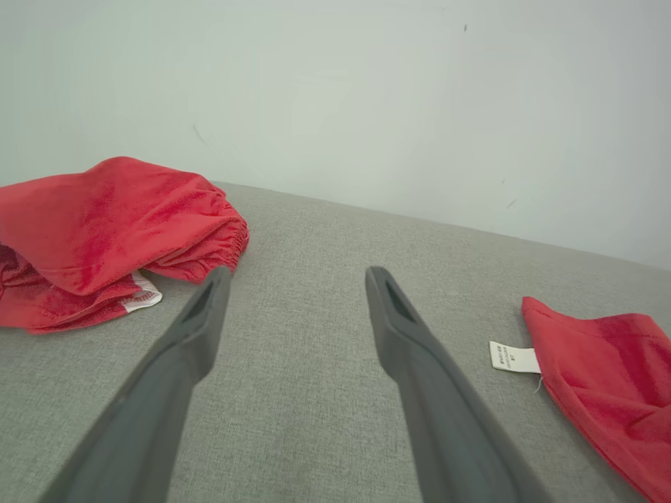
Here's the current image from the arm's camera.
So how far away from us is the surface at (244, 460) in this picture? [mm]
169 mm
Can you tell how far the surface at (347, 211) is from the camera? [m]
0.435 m
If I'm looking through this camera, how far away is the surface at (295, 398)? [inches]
7.9 in
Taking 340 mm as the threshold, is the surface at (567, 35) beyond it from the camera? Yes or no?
yes
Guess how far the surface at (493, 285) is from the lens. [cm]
34.1 cm
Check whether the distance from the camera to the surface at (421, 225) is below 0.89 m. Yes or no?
yes
